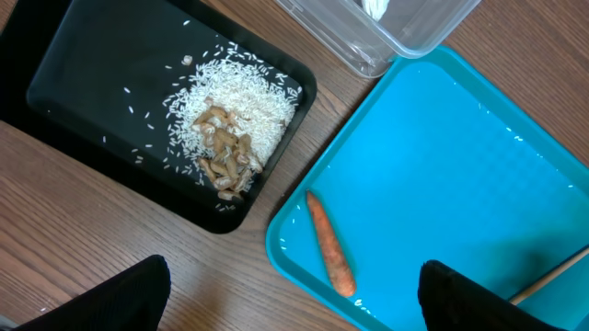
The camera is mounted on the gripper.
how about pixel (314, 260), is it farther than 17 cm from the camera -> Yes
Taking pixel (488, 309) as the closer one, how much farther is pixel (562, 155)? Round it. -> 27 cm
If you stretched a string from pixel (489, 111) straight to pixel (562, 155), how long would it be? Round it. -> 10 cm
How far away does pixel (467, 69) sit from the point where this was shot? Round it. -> 31 cm
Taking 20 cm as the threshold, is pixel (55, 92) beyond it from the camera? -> Yes
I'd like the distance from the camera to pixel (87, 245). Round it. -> 33 cm
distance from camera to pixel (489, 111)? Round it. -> 34 cm
